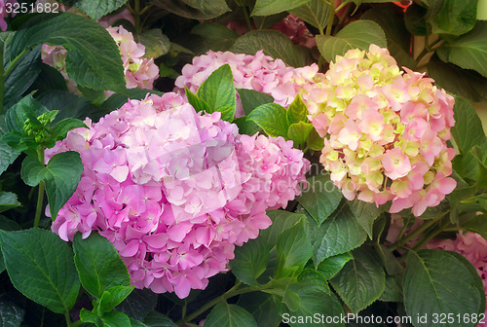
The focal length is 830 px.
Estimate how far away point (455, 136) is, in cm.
75.9
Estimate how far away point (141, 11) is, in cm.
87.1
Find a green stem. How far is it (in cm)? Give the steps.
Location: (40, 191)
Opposite edges: (37, 227), (41, 145)
Span in the image = √((41 - 37)² + (227 - 145)²) = 82 px
Actual span ≈ 6.3 cm
Distance = focal length · actual span / span in the image = 830 · 6.3 / 82 = 63.8 cm
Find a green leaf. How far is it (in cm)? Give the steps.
Location: (80, 48)
Opposite edges: (29, 21), (123, 73)
Span in the image = √((123 - 29)² + (73 - 21)²) = 107 px
Actual span ≈ 8.7 cm
Distance = focal length · actual span / span in the image = 830 · 8.7 / 107 = 67.5 cm
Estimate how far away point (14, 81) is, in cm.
71.1
